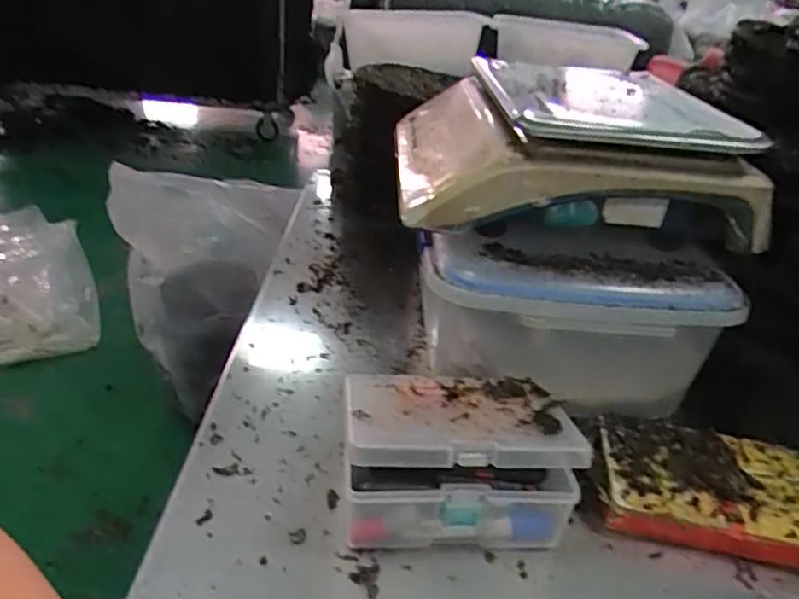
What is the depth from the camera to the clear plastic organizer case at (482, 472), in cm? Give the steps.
Opposite edges: (344, 461), (592, 461)
Physical size across the line of sight ~ 20.5 cm
Apparent size = 592 - 344 = 248 px
Focal length ~ 620 px
Depth = focal length * physical size / apparent size = 620 * 20.5 / 248 = 51.2 cm
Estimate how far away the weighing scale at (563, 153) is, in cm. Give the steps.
Opposite edges: (396, 153), (771, 179)
Physical size across the line of sight ~ 39.6 cm
Apparent size = sqrt((771 - 396)**2 + (179 - 153)**2) = 376 px
Depth = focal length * physical size / apparent size = 620 * 39.6 / 376 = 65.3 cm
